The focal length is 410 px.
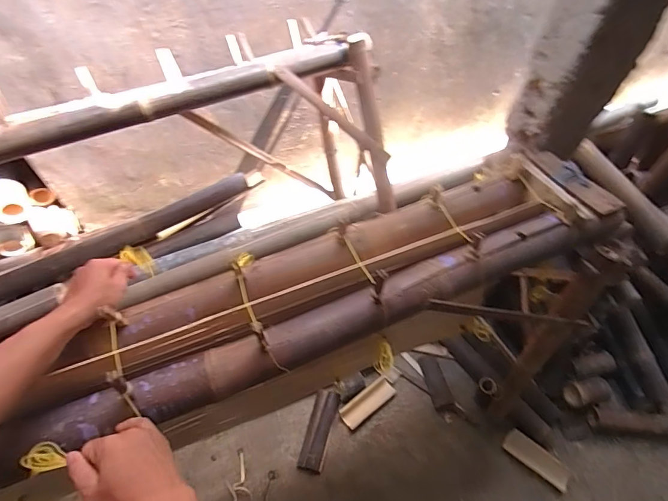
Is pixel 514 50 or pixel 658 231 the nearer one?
pixel 658 231

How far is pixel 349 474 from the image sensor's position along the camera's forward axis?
4.366 feet

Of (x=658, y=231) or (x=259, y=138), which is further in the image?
(x=259, y=138)

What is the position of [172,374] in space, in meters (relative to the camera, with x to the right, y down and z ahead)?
(-0.226, 0.174, 0.570)

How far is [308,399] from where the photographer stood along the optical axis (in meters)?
1.460

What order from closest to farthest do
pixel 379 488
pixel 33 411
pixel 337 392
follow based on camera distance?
pixel 33 411 < pixel 379 488 < pixel 337 392

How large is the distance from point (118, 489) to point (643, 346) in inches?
67.50

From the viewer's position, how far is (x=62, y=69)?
105.8 cm

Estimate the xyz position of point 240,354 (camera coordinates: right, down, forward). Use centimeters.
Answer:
(-13.4, 15.0, 58.5)

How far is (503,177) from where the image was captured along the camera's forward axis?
2.610 feet

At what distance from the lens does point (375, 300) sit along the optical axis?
63.3 cm

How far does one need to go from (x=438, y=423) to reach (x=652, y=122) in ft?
4.162

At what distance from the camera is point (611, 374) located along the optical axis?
1.477 metres

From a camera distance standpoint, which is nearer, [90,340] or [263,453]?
[90,340]

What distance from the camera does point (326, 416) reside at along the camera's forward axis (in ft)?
4.690

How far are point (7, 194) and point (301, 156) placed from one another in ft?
3.258

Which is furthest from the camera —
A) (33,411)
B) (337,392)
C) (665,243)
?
(337,392)

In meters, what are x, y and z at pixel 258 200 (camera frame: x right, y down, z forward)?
(-0.309, -0.206, 1.668)

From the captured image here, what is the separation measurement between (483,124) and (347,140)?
0.665 metres

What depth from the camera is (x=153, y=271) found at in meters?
1.229

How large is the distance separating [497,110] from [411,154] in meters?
0.424

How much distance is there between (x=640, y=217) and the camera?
1102 millimetres

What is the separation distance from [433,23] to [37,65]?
117.3 cm
